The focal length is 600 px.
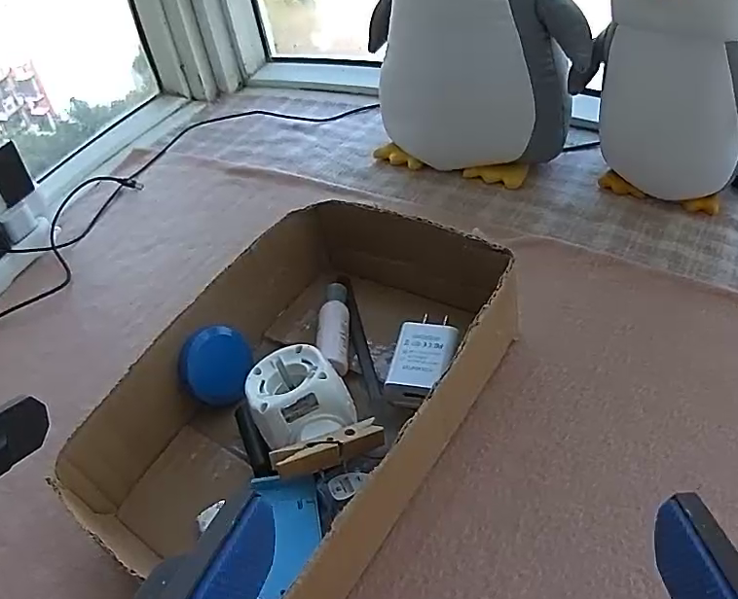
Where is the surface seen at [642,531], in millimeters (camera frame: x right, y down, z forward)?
(138, 120, 270)

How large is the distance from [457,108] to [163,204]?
32.3cm

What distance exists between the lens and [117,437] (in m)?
0.342

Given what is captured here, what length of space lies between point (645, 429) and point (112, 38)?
0.775 m

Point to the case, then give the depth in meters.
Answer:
(290, 540), 0.297 meters

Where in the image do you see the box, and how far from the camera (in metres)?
(460,371), 0.310 metres

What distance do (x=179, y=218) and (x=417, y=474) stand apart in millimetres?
393

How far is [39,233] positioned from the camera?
1.967 ft

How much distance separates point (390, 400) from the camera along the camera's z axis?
0.351 meters

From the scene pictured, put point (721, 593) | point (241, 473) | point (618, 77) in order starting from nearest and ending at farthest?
point (721, 593) < point (241, 473) < point (618, 77)

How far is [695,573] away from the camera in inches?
3.17

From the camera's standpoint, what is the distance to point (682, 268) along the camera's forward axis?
39.9 cm

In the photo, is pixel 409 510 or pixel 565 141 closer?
pixel 409 510

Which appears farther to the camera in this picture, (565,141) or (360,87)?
(360,87)

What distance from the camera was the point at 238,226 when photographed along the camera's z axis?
1.796ft

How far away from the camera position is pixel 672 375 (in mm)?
333

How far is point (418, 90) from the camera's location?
50.5 centimetres

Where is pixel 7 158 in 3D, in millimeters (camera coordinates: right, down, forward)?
(-409, -161, 573)

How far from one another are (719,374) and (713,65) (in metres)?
0.225
